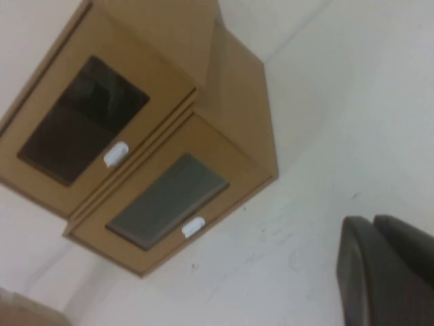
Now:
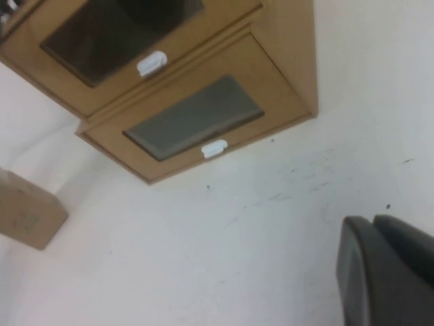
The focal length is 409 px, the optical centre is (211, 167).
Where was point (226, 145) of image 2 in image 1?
[203, 222]
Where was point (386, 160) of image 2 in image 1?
[339, 200]
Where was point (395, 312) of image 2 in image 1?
on the gripper
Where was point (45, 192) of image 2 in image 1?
[50, 309]
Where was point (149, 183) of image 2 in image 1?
[141, 276]
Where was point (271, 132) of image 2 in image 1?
[242, 200]
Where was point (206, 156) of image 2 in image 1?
[187, 236]
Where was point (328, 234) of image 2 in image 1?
[297, 283]
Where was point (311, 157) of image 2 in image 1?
[277, 215]
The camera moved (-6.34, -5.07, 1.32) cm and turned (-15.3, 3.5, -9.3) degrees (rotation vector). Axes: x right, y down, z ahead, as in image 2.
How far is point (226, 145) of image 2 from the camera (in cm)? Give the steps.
Match in image 1: (203, 222)
Lens distortion: small
Corrected for the turn = (203, 222) rotated by (15.3, -3.5, 9.3) degrees = (178, 108)
Parallax in x = 178 - 226 = -48 px
Pixels from centre = 178 - 211 = -33 px
Depth = (focal length * move right - pixels from centre * move ahead) / parallax = (409 * (-6.34) - (-33) * 1.32) / (-48) = (-2593.06 - (-43.56)) / (-48) = -2549.5 / (-48) = 53.1 cm
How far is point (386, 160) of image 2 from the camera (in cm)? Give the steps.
Match in image 1: (339, 200)
Lens distortion: small
Corrected for the turn = (339, 200) rotated by (15.3, -3.5, 9.3) degrees = (315, 109)
Parallax in x = 315 - 386 = -71 px
Pixels from centre = 315 - 211 = 104 px
Depth = (focal length * move right - pixels from centre * move ahead) / parallax = (409 * (-6.34) - 104 * 1.32) / (-71) = (-2593.06 - 137.28) / (-71) = -2730.34 / (-71) = 38.5 cm
